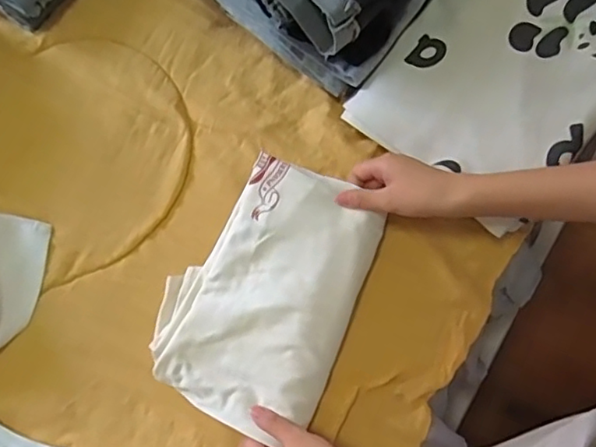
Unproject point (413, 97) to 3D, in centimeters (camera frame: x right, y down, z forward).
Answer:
(11.2, -12.2, 55.5)

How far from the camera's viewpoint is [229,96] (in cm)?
64.2

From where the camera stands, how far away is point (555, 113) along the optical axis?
1.716 ft

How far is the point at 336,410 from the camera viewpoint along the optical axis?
1.797 feet

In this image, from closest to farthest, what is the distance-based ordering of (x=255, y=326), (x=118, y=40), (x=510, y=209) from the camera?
(x=510, y=209) → (x=255, y=326) → (x=118, y=40)

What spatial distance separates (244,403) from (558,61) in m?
0.43

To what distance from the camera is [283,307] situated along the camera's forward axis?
21.32 inches

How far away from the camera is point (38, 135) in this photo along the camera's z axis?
650 millimetres

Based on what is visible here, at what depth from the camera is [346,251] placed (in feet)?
1.81

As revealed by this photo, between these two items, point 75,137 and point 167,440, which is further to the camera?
point 75,137

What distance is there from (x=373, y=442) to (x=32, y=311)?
0.36 meters

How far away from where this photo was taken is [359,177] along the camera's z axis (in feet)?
1.83

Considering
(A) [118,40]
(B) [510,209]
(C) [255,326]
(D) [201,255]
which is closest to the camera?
(B) [510,209]

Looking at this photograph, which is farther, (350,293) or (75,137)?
(75,137)

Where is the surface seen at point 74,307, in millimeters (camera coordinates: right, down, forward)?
(-226, 85, 606)

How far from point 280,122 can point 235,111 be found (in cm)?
5.0

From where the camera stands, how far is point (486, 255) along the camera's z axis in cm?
58.3

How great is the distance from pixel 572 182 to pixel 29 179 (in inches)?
21.33

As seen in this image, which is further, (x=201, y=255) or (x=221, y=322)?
(x=201, y=255)

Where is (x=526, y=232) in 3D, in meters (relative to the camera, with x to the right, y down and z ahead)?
(0.233, 0.009, 0.582)

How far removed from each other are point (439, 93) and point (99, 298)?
0.40 metres

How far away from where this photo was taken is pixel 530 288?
0.60 metres

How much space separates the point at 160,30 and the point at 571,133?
1.487 feet
